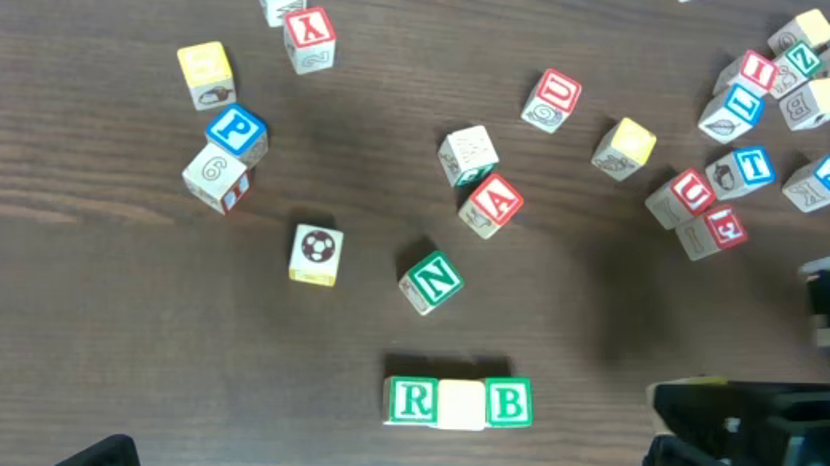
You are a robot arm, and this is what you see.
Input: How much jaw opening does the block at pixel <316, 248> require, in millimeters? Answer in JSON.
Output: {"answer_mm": 29}
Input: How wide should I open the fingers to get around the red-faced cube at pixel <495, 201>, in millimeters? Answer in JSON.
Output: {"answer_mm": 40}
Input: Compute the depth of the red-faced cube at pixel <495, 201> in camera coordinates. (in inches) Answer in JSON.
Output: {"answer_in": 14.0}
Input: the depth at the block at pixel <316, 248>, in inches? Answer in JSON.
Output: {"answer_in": 12.9}
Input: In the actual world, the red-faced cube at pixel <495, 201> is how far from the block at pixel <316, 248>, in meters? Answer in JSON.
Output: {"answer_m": 0.127}
